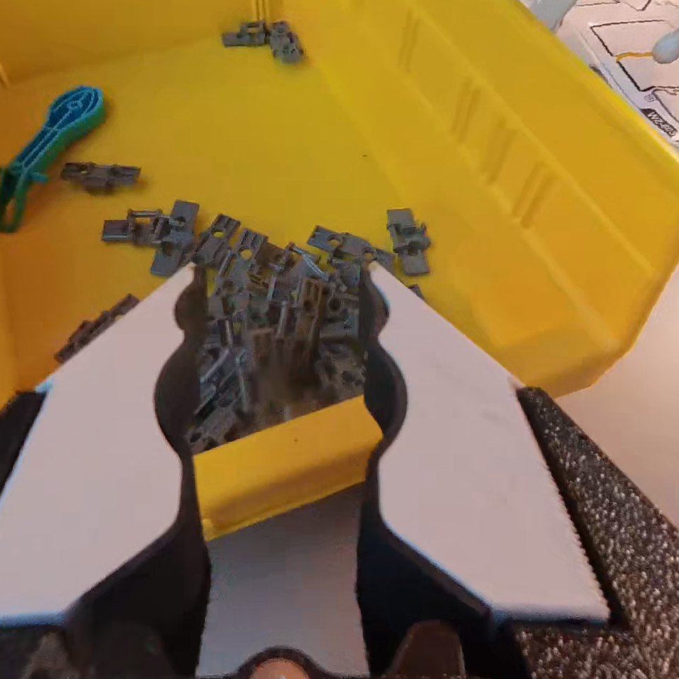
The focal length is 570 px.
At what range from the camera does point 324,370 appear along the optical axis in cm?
20.9

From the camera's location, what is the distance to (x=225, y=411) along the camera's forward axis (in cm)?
19.4

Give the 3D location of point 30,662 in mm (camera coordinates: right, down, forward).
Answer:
(-32, 33, 56)

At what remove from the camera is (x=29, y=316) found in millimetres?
229

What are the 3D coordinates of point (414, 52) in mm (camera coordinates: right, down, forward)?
(29, -119, 239)

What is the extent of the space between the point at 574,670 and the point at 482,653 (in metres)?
0.01

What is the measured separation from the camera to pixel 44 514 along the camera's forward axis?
0.231 feet

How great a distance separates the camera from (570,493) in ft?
0.26

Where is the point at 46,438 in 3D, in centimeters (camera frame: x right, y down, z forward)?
(-4.4, 1.5, 8.1)

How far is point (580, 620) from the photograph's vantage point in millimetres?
65

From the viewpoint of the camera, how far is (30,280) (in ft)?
0.78

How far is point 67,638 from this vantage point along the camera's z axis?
60 millimetres

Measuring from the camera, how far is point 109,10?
0.30 metres
